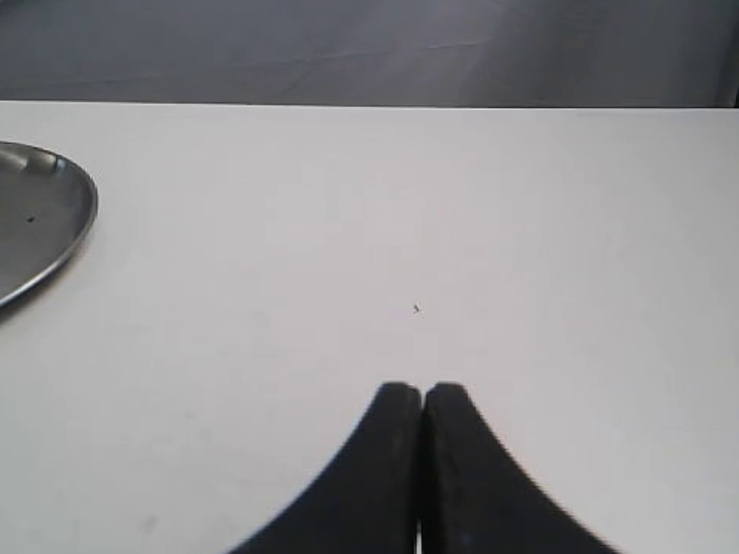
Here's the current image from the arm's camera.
Input: depth from camera for the surface at (626, 186)
Output: Roughly 21.3 inches.
Input: Camera-wise, the surface at (367, 530) or the surface at (217, 273), which is closer?
Output: That's the surface at (367, 530).
Input: Given the surface at (727, 488) and the surface at (482, 339), return the one farther from the camera.
Output: The surface at (482, 339) lies farther out.
Input: I'd like the distance from the camera to the surface at (668, 36).
Output: Roughly 37.2 inches.
Input: Can you tell how far the surface at (205, 358) is from the camera?
Output: 15.5 inches from the camera.
Input: how far away is the surface at (367, 530) from the surface at (727, 488)
Output: Roughly 11.8 inches.
Input: distance the surface at (626, 186) and the surface at (668, 36)
Output: Best guess: 19.9 inches.
